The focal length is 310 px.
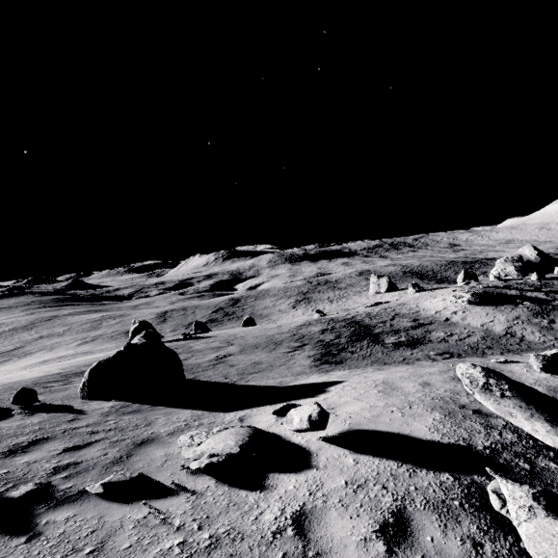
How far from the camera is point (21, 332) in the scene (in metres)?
75.9

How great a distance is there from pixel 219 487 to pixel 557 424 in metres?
4.78

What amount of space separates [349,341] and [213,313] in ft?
184

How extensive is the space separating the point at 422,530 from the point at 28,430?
26.3 ft

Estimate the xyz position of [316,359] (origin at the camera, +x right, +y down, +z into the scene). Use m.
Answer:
(1.92, 4.10, 15.64)

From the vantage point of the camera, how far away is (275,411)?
24.1ft

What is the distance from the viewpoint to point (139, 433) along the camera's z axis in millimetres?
6879

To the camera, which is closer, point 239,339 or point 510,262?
point 239,339

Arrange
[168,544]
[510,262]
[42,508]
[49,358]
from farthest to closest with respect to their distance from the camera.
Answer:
[510,262]
[49,358]
[42,508]
[168,544]

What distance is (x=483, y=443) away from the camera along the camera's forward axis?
16.1ft

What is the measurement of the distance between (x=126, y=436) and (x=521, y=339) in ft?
76.5

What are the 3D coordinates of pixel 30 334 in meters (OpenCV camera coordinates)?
(-57.21, 12.96, 72.66)

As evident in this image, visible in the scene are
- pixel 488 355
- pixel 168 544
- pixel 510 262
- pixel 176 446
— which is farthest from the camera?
pixel 510 262

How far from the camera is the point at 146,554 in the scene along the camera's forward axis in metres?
3.31

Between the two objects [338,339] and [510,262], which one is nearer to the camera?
[338,339]

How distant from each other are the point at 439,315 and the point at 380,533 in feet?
90.0

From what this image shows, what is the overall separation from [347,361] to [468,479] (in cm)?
1105

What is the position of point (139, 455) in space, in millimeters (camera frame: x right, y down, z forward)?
(-2531, 3213, 5762)

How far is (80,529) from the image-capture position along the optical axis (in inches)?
147

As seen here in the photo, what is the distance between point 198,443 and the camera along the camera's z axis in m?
5.78

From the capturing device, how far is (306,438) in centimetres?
588

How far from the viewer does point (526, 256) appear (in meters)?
61.5

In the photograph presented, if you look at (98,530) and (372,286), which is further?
(372,286)
